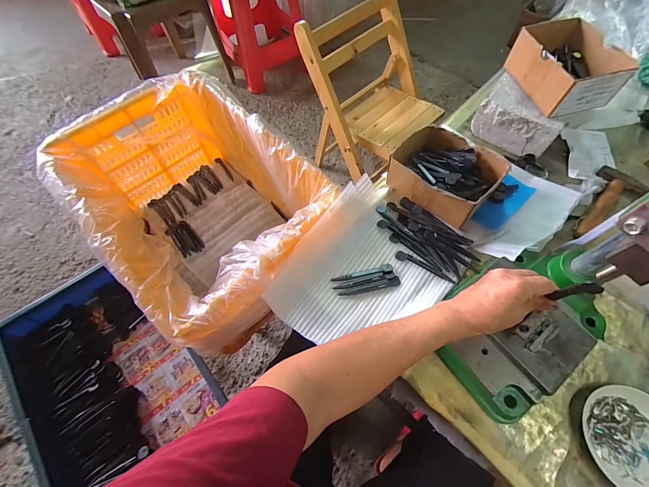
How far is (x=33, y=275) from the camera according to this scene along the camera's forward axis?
1.065 m

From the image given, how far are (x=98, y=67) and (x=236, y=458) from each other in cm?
205.3

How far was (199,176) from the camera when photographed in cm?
82.4

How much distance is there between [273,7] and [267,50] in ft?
1.119

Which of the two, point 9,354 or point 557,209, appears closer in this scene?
point 557,209

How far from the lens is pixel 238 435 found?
21.8 centimetres

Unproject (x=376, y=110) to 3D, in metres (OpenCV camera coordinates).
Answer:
(0.181, -0.460, 1.041)

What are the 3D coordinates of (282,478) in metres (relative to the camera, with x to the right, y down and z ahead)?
(-0.032, 0.182, 0.233)

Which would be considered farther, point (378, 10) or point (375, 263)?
point (378, 10)

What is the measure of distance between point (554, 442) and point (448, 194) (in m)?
0.345

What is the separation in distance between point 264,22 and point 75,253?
143.5cm

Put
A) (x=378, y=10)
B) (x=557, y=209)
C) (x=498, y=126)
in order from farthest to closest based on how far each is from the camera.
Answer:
(x=378, y=10) → (x=498, y=126) → (x=557, y=209)

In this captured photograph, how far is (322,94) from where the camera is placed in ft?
2.954

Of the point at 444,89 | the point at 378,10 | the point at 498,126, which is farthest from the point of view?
the point at 444,89

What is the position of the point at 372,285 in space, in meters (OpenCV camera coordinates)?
(0.074, 0.065, 0.467)

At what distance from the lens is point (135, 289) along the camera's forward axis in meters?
0.437

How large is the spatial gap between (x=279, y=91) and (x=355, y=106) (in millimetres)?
603

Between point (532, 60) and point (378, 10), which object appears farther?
point (378, 10)

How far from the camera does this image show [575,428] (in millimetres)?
374

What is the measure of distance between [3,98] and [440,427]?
7.553 ft

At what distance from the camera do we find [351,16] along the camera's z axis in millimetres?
907

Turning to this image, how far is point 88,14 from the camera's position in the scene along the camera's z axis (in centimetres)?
150.1

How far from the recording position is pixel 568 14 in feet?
2.618
